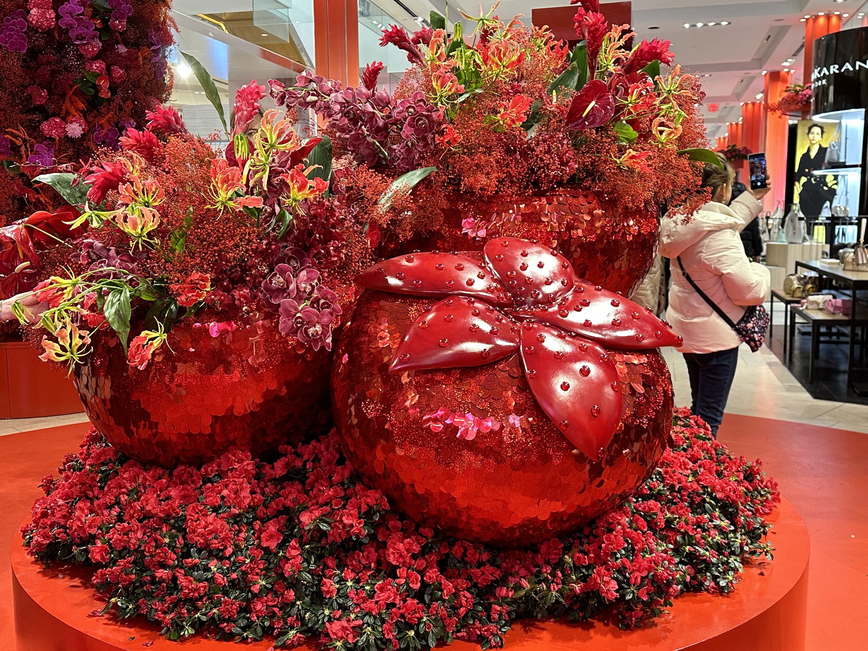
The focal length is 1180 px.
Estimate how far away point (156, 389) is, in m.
3.101
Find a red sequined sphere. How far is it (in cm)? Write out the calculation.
Position in the image: (490, 431)
Edges: (332, 395), (644, 476)
Apparent size = √((644 − 332)² + (476 − 395)²) = 322 px
Actual size ≈ 79.4 cm
Depth = focal length × actual size ÷ apparent size = 1180 × 79.4 ÷ 322 = 291.0 cm
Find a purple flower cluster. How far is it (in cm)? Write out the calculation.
Position in the image: (367, 118)
Edges: (268, 82), (433, 144)
Apparent size = √((433 − 268)² + (144 − 82)²) = 176 px
Actual size ≈ 50.6 cm
Depth = focal length × actual size ÷ apparent size = 1180 × 50.6 ÷ 176 = 339.2 cm
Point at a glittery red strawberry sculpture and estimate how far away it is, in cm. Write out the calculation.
Position in the image: (499, 391)
Edges: (335, 358), (668, 425)
Apparent size = √((668 − 335)² + (425 − 358)²) = 340 px
Actual size ≈ 84.2 cm
Depth = focal length × actual size ÷ apparent size = 1180 × 84.2 ÷ 340 = 292.2 cm
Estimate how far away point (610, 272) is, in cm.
345.4
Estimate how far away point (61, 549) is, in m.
3.248
